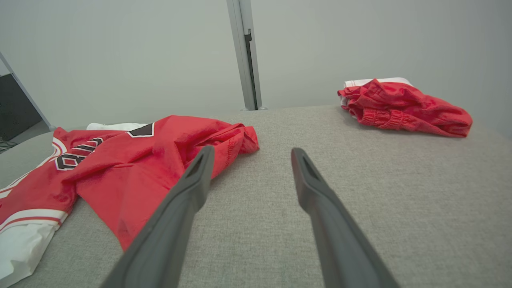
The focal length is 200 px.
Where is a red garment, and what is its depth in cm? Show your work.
Position in the image: (388, 105)
Opposite edges: (401, 129), (408, 84)
Size in the image = √((408 − 401)² + (129 − 84)²) = 46 px
Actual size ≈ 6.2 cm
Depth = focal length × actual size ÷ size in the image = 200 × 6.2 ÷ 46 = 27.0 cm
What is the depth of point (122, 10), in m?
0.587
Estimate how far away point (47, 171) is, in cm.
24.5
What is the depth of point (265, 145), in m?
0.286
